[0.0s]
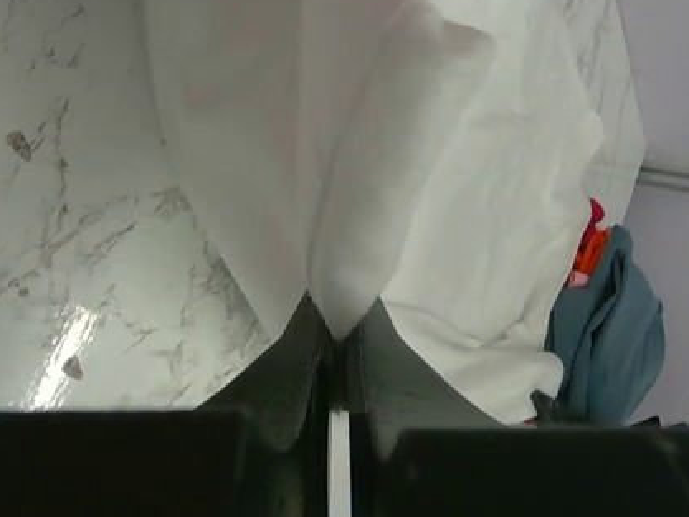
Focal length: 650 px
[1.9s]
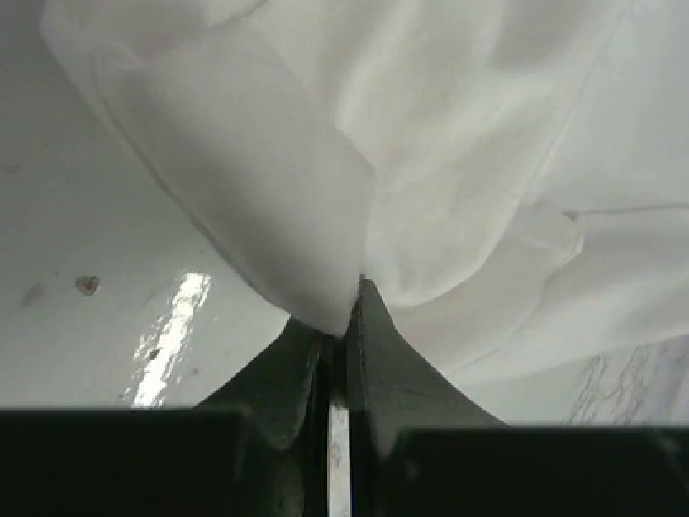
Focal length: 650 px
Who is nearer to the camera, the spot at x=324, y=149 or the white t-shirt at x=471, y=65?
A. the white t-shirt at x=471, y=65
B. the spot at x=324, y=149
B
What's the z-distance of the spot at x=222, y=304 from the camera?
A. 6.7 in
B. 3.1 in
A
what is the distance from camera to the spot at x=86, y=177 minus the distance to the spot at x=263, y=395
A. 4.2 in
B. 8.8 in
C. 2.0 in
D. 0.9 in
C
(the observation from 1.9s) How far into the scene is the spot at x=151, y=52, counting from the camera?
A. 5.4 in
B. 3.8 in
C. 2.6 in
A
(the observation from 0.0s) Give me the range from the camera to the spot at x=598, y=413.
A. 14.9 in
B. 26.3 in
B
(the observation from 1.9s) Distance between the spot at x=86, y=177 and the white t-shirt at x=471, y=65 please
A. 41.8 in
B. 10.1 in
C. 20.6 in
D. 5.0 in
D
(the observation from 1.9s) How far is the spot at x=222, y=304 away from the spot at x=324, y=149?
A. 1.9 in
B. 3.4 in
A
